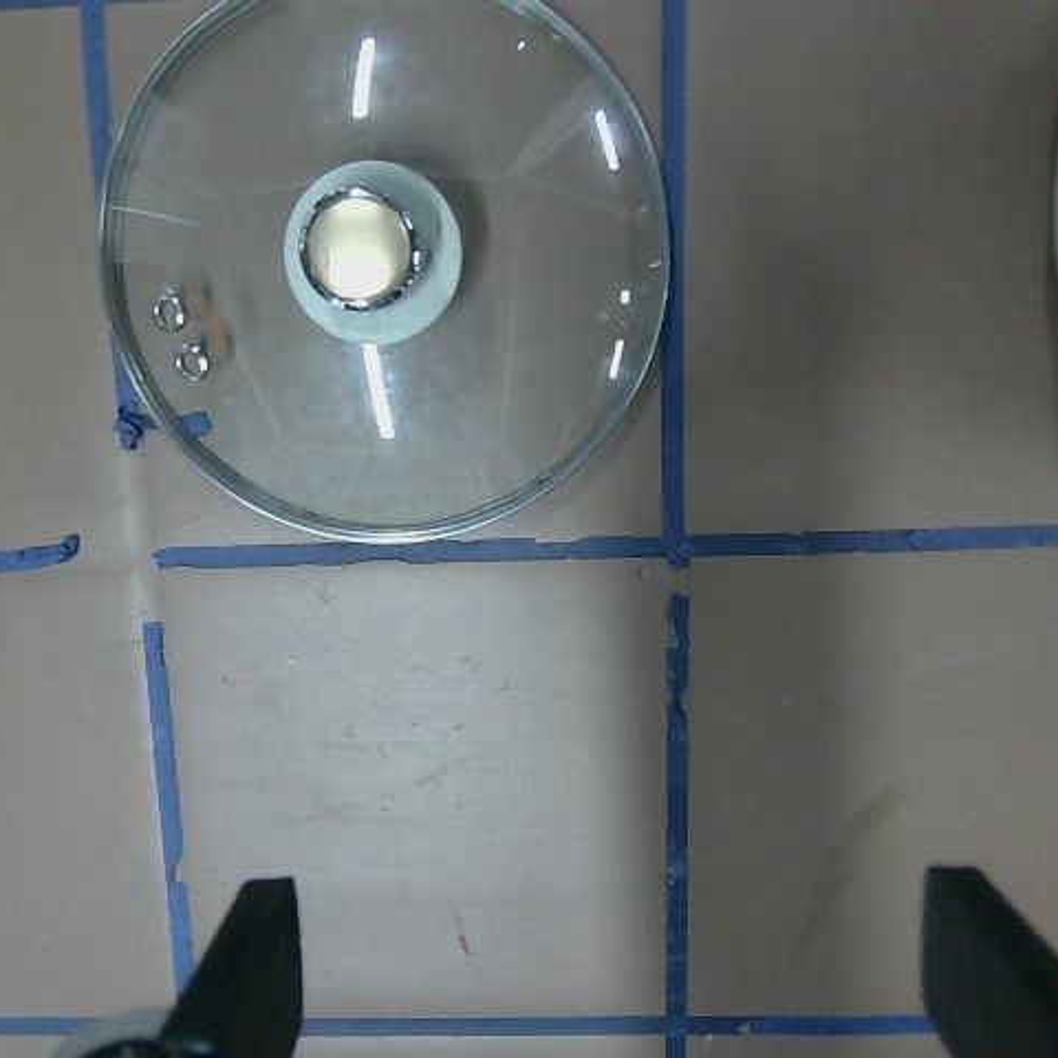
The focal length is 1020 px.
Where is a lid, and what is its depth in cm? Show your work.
Pixel: (474, 397)
Opposite edges: (102, 270), (666, 270)
Size in the image = 666 − 102 = 564 px
Physical size ≈ 24.1 cm
Distance = focal length × physical size ÷ size in the image = 1020 × 24.1 ÷ 564 = 43.6 cm
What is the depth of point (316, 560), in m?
0.46
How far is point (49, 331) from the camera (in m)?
0.45
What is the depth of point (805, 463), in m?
0.44
